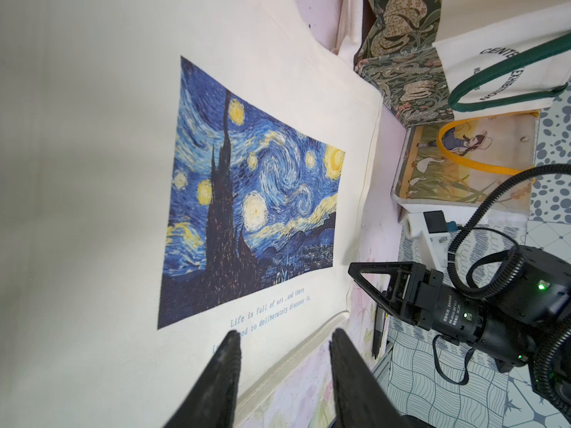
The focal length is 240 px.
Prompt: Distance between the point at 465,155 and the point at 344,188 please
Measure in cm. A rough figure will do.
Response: Approximately 37 cm.

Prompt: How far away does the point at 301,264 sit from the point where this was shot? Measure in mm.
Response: Approximately 255 mm.

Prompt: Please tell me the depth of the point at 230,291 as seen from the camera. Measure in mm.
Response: Approximately 178 mm.

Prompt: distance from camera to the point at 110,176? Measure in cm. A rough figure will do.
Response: Approximately 12 cm.

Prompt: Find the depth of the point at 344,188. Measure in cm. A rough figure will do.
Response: Approximately 31 cm.

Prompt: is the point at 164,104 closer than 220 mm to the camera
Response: Yes.

